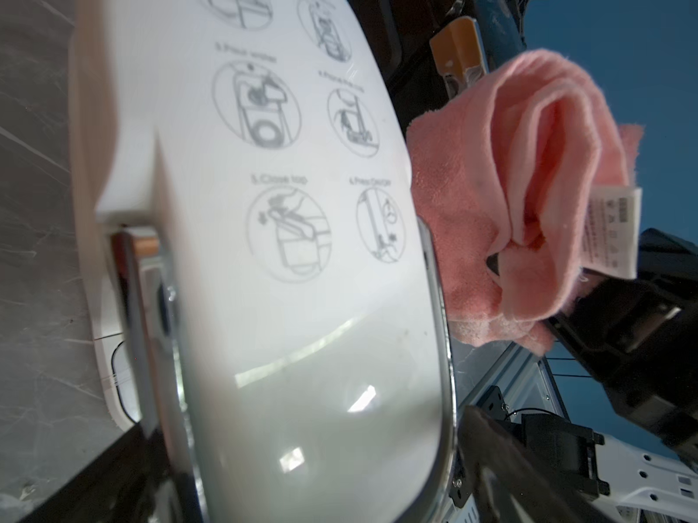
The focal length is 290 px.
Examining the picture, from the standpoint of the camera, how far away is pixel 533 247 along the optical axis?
6.05 inches

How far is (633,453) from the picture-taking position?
0.38 m

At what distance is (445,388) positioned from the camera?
0.323ft

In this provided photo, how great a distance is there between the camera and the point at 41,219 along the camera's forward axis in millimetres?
202

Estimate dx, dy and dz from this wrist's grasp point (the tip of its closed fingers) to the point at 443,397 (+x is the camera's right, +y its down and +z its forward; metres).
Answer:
(0.040, -0.009, 0.002)

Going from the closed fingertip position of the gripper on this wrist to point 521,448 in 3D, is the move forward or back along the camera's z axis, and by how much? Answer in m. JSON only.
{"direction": "back", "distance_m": 0.017}

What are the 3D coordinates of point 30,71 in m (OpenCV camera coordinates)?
(-0.269, -0.151, 0.214)

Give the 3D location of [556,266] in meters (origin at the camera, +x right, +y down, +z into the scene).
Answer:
(0.090, 0.002, 0.140)

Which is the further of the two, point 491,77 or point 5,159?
point 5,159

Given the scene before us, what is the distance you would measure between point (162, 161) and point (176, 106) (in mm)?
12

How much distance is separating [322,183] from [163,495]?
0.248 ft

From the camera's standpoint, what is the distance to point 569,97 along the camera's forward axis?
12.6 centimetres

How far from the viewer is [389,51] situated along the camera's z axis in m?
0.23

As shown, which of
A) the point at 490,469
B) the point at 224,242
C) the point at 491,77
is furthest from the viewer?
the point at 491,77

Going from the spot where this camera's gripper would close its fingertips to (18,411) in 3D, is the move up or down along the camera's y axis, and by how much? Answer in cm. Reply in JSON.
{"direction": "down", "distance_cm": 4.8}

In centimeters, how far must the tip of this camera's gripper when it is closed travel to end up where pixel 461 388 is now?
47.4

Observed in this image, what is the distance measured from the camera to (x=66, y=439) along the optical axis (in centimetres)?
18.9

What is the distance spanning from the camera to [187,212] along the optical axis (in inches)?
2.25

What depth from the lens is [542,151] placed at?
140 mm

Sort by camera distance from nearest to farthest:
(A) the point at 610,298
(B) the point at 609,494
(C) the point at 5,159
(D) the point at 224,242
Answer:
1. (D) the point at 224,242
2. (A) the point at 610,298
3. (C) the point at 5,159
4. (B) the point at 609,494

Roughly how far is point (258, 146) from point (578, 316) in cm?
18.7

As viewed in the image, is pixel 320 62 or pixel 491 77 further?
pixel 491 77

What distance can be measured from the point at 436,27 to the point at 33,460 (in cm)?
39.2

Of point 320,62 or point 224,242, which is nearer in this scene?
point 224,242

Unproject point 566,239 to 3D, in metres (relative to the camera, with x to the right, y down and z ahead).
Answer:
(0.090, -0.009, 0.135)

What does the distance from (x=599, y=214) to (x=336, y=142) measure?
115 millimetres

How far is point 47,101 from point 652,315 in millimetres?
425
